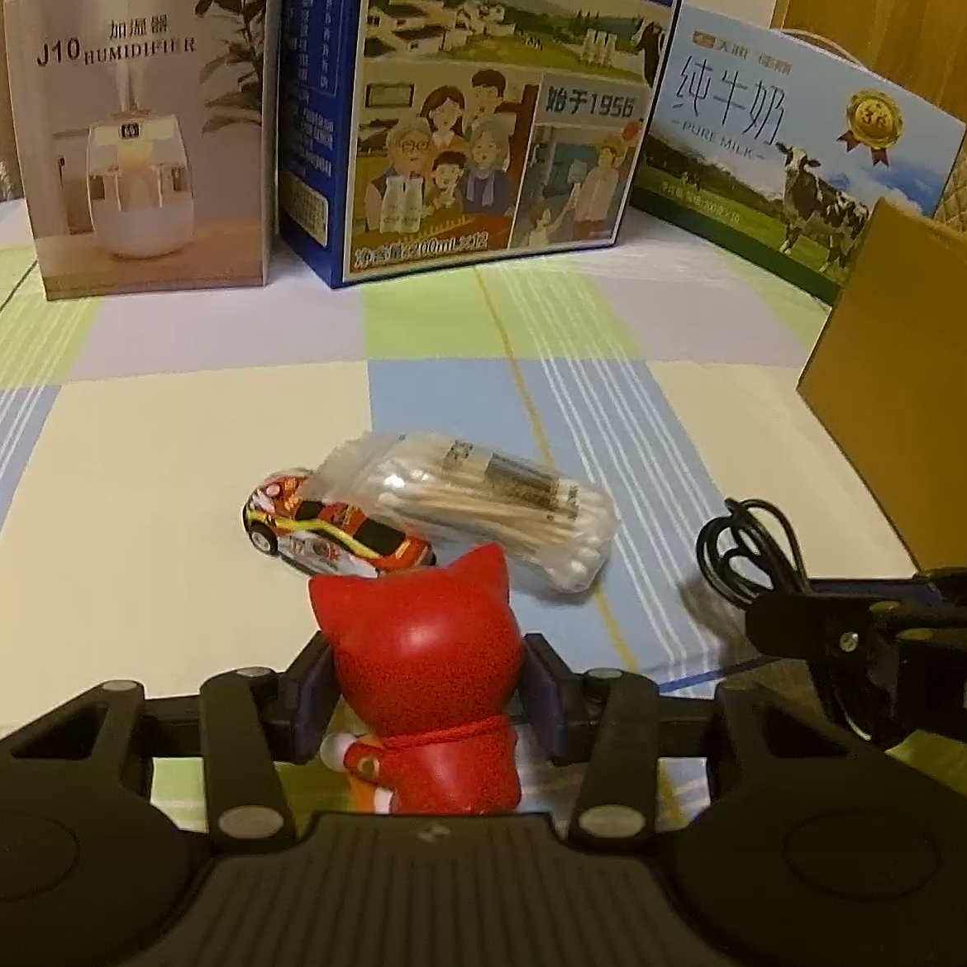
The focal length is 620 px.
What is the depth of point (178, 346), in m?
0.27
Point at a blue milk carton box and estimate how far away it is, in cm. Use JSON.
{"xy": [459, 116], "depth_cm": 27.8}
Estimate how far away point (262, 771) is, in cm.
7.1
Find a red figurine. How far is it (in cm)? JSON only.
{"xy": [428, 645], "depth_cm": 12.5}
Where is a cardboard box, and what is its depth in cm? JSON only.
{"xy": [139, 78], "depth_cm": 21.5}
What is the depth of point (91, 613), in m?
0.18
